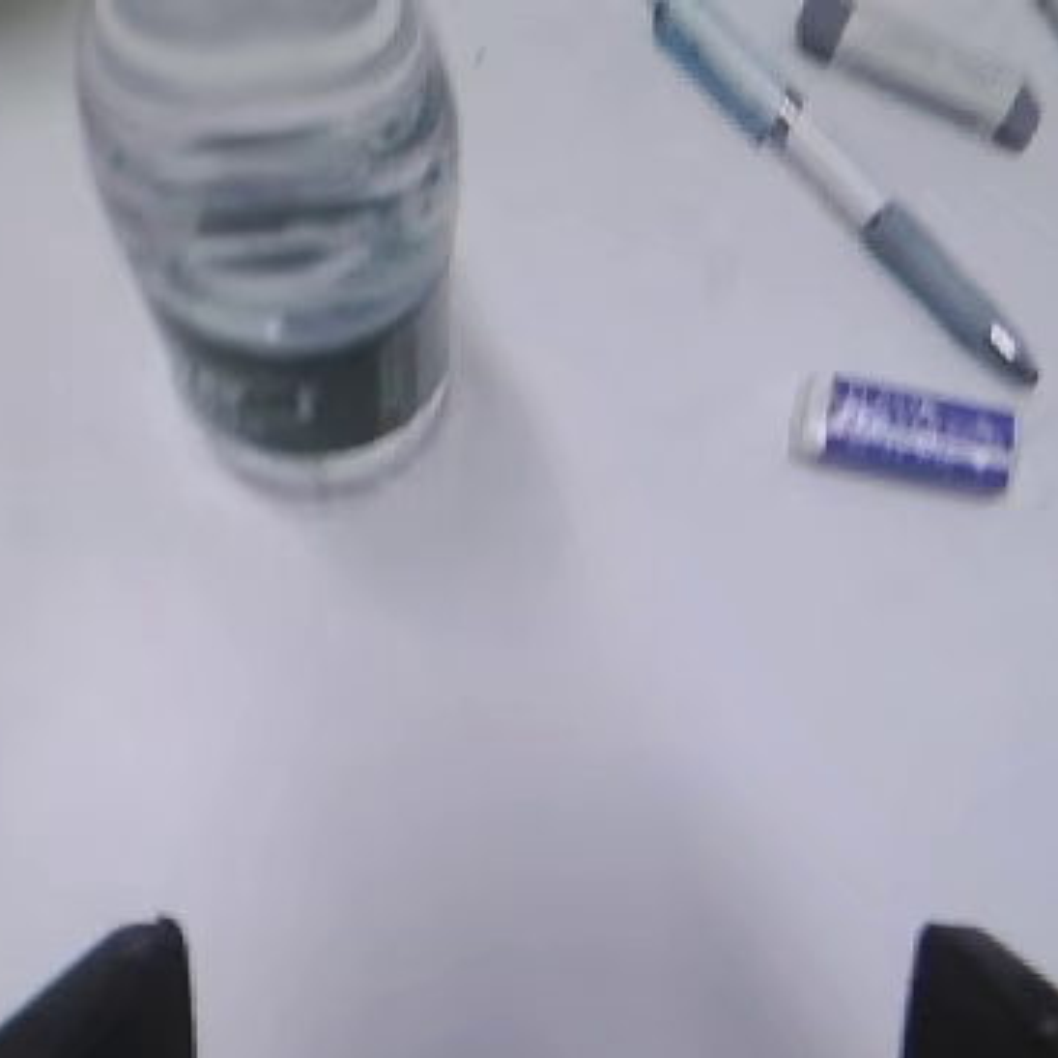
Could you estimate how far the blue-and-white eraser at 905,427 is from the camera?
Depth: 32.4cm.
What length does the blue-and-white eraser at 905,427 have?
It comes to about 5.0cm.
